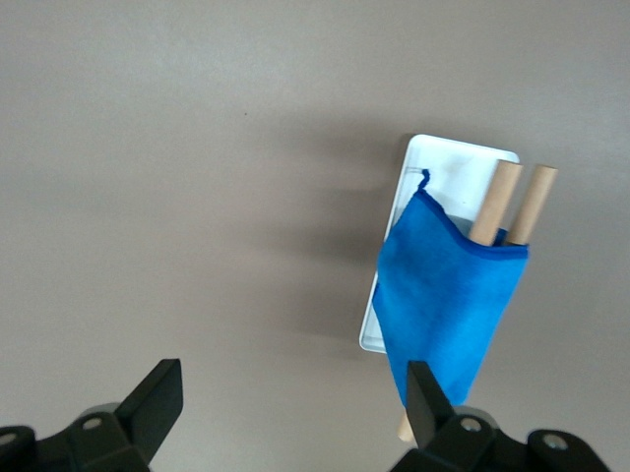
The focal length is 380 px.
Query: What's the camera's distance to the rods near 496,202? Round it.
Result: about 29 centimetres
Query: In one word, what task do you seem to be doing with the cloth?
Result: Wrapping
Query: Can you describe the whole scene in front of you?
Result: A blue cloth is around some light wooden rods, which lie over a shallow white tray on a plain greyish surface. The two black fingers of my gripper show at the bottom of the view, and the rest of the surface is mostly empty.
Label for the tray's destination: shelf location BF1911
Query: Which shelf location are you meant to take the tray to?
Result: The tray should go to shelf location BF1911.
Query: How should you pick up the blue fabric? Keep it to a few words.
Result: Pinch an edge gently
